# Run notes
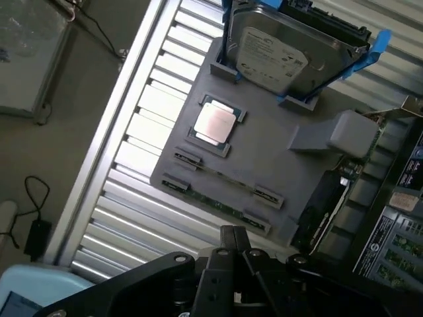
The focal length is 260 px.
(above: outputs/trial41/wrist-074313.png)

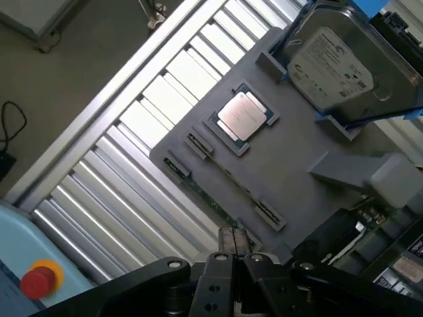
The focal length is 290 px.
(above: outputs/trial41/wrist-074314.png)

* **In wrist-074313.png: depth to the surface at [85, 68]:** 118.1 cm
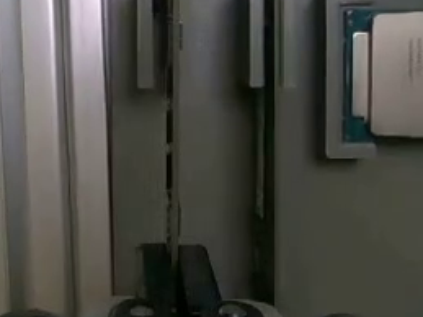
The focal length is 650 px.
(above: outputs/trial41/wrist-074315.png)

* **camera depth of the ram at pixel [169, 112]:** 23.1 cm
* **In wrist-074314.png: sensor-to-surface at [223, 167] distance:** 31.9 cm
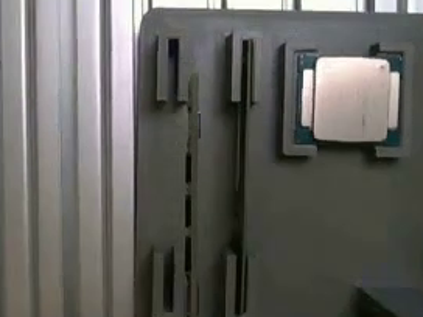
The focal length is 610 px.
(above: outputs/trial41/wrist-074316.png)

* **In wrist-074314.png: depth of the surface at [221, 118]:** 30.9 cm
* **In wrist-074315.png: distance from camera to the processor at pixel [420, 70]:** 22.5 cm
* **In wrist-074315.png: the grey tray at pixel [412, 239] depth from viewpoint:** 24.9 cm
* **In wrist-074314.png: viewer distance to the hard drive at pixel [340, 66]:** 22.2 cm
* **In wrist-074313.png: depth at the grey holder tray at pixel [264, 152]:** 32.8 cm
